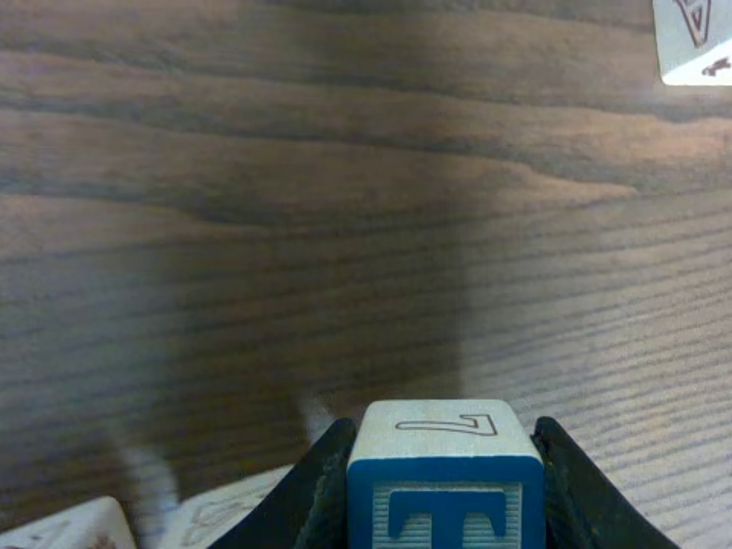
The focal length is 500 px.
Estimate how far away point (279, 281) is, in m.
0.115
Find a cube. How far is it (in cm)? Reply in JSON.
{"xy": [726, 38], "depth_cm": 12.5}
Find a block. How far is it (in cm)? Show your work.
Location: (444, 462)
Endpoints: (348, 474), (543, 474)
Size in the image = 543 - 348 = 195 px
Actual size ≈ 2.9 cm
Distance from the camera = focal length × actual size / size in the image = 500 × 2.9 / 195 = 7.4 cm
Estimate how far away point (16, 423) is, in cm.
10.0
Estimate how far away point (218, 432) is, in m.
0.111
